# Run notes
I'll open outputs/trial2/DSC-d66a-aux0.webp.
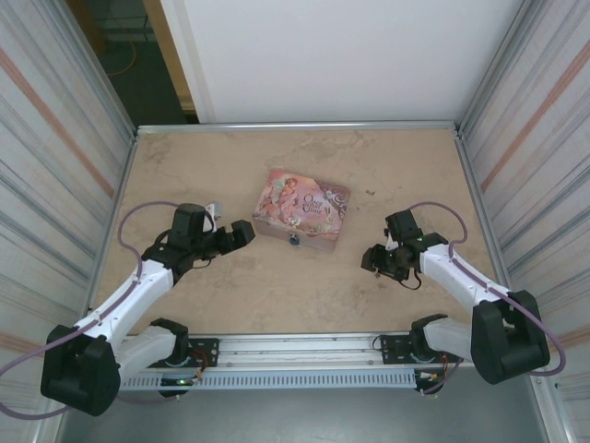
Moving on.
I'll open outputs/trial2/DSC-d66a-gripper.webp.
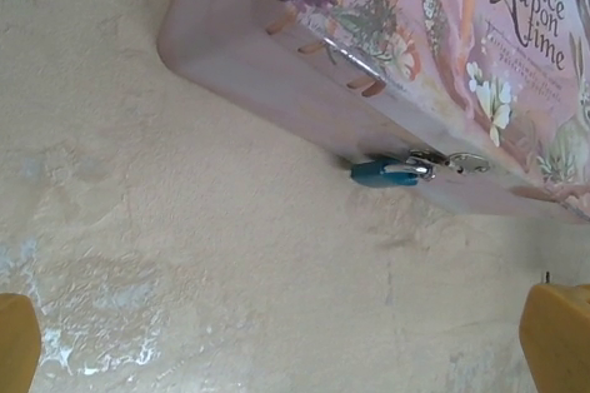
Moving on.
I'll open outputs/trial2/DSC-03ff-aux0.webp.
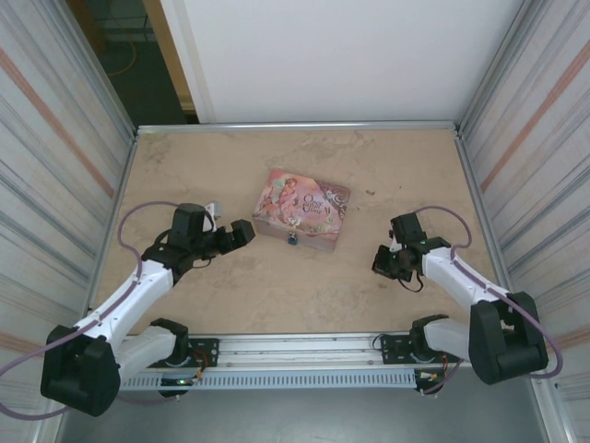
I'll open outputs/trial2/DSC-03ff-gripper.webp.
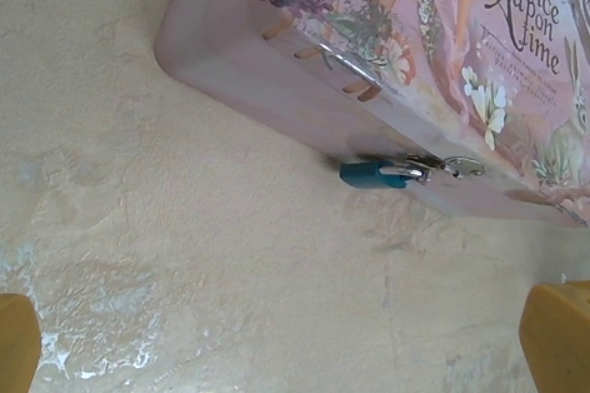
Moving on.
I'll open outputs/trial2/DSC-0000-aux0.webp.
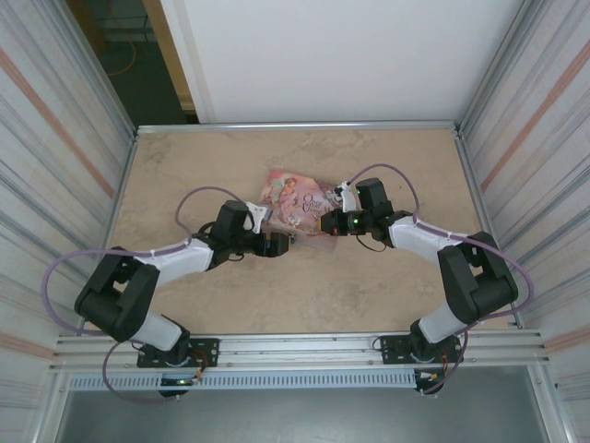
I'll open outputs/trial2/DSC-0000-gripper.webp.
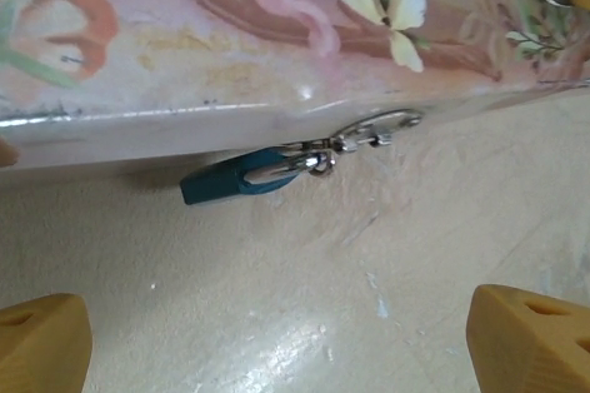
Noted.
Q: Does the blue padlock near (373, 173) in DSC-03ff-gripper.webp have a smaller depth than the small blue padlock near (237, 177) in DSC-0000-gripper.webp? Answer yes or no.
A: No.
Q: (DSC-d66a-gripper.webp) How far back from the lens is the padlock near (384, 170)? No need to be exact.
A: Roughly 237 millimetres.
